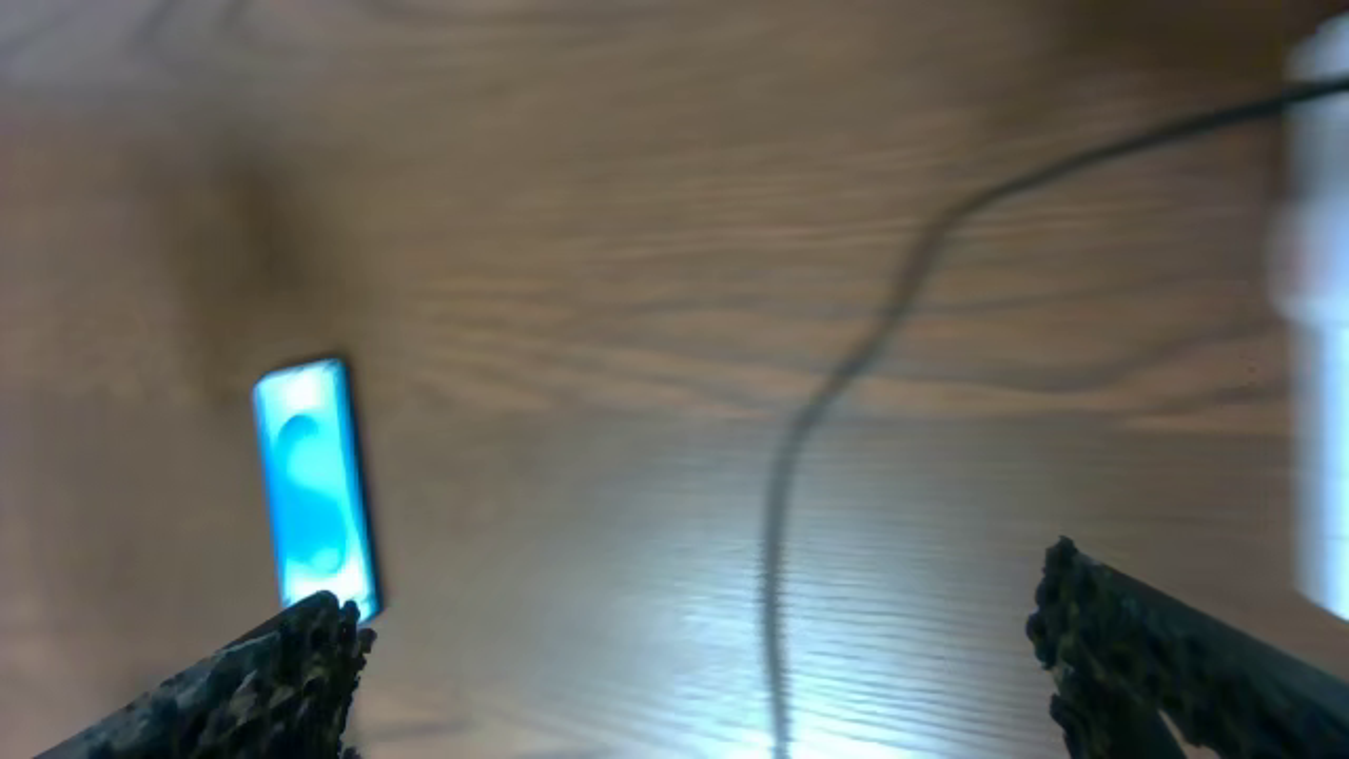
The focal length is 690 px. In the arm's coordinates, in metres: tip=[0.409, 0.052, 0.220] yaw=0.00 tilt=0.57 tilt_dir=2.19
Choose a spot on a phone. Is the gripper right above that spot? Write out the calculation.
Phone: at (302, 393)
Going straight down, the gripper lands at: (847, 467)
Offset right in the image: about -0.321 m
Offset up in the image: about 0.032 m
Image right, in the arm's axes = (cos(yaw), sin(yaw)) = (cos(0.00), sin(0.00)) = (1.000, 0.000)
Image up, in the arm's axes = (-sin(yaw), cos(yaw)) = (0.000, 1.000)
Move = offset right * image right + offset up * image up = -0.321 * (1.000, 0.000) + 0.032 * (0.000, 1.000) = (-0.321, 0.032) m
Target = tip + move = (0.409, 0.052) + (-0.321, 0.032) = (0.088, 0.084) m
Distance to move = sqrt((-0.321)^2 + 0.032^2) = 0.323 m
Lined up (within 0.02 m)? 0.323 >= 0.02, so no
